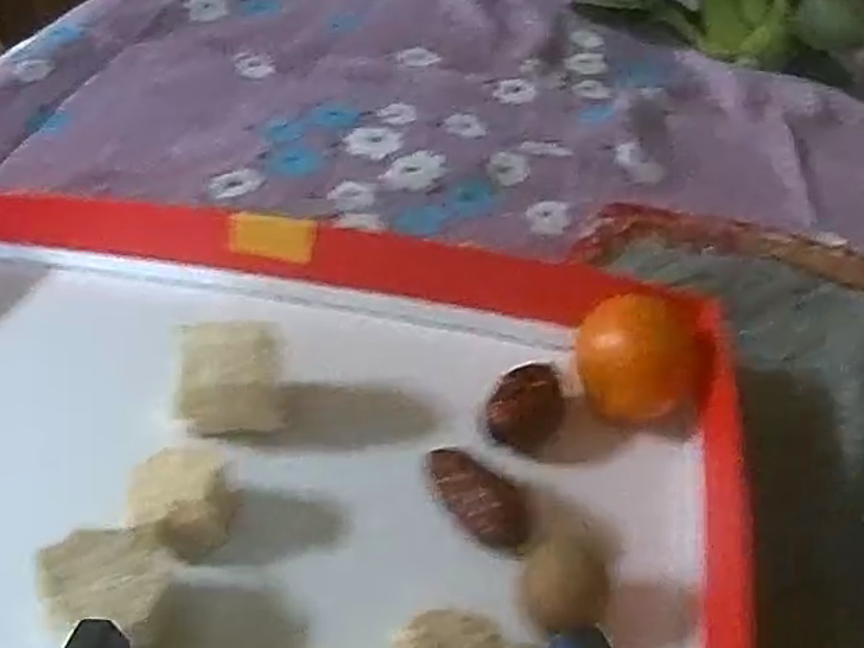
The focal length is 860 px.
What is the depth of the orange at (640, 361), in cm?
22.8
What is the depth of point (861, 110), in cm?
37.2
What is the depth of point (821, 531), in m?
0.21
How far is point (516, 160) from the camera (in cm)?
32.8
